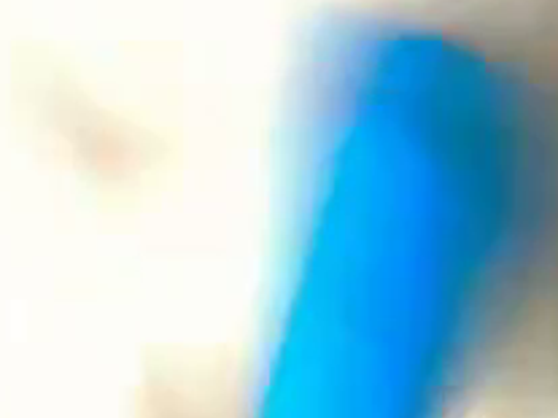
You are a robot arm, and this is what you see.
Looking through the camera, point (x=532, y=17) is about 87 millimetres away.
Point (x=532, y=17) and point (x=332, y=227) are 31 millimetres apart.
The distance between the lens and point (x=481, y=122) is 91 millimetres.
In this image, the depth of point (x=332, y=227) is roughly 97 millimetres.
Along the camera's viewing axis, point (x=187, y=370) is 111 millimetres out.
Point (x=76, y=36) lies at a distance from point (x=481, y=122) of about 39 millimetres.
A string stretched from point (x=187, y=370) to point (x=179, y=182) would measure 26 millimetres.
